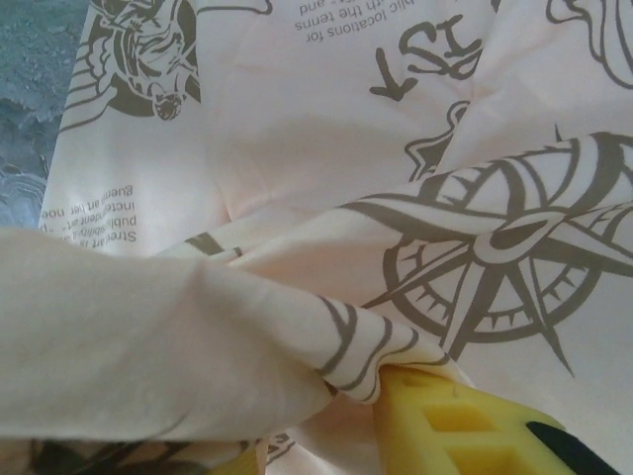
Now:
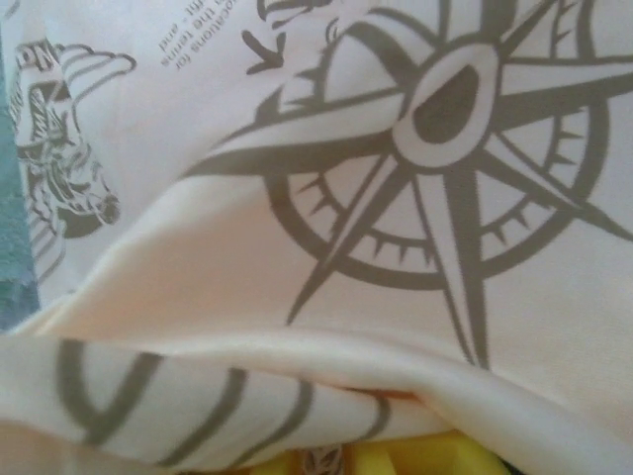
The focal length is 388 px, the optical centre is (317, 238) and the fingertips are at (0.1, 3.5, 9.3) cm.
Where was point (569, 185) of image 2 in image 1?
[548, 311]
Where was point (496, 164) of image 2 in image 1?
[518, 277]
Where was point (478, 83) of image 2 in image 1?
[541, 226]
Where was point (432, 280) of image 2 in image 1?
[439, 329]
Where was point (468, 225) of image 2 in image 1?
[480, 306]
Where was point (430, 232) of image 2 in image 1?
[456, 299]
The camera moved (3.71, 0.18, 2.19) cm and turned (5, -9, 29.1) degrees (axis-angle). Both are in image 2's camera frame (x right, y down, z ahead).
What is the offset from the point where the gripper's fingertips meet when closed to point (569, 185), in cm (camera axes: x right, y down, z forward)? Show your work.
Same point in image 1: (548, 311)
Lens distortion: small
Without the rotation = (548, 311) rotated by (-5, 9, -29.1) degrees = (656, 201)
Shift in x = 656 − 569 = 87 px
Pixels from centre = 656 − 317 = 339 px
Depth = (focal length × move right − pixels from centre × move ahead) ÷ shift = (388 × 3.71 − 339 × 2.19) ÷ 87 = (1439.48 − 742.41) ÷ 87 = 697.07 ÷ 87 = 8.0 cm
Right of the camera = (x − centre x) × depth ÷ focal length = (569 − 317) × 8.0 ÷ 388 = 5.2 cm
Down from the camera = (y − centre y) × depth ÷ focal length = (185 − 238) × 8.0 ÷ 388 = -1.1 cm
From the fingertips = (right, down, depth) − fingertips = (5.2, -1.1, 8.0) − (0.1, 3.5, 9.3) = (5.1, -4.6, -1.3) cm
Would closing now pinch that exact spot? no
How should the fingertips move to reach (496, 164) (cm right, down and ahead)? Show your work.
Same point in image 1: (518, 277)
Lens distortion: small
Without the rotation = (518, 277) rotated by (-5, 9, -29.1) degrees = (602, 186)
Shift in x = 602 − 496 = 106 px
Pixels from centre = 602 − 317 = 285 px
Depth = (focal length × move right − pixels from centre × move ahead) ÷ shift = (388 × 3.71 − 285 × 2.19) ÷ 106 = (1439.48 − 624.15) ÷ 106 = 815.33 ÷ 106 = 7.7 cm
Right of the camera = (x − centre x) × depth ÷ focal length = (496 − 317) × 7.7 ÷ 388 = 3.6 cm
Down from the camera = (y − centre y) × depth ÷ focal length = (164 − 238) × 7.7 ÷ 388 = -1.5 cm
From the fingertips = (right, down, depth) − fingertips = (3.6, -1.5, 7.7) − (0.1, 3.5, 9.3) = (3.5, -5.0, -1.6) cm
Would closing now pinch that exact spot? no
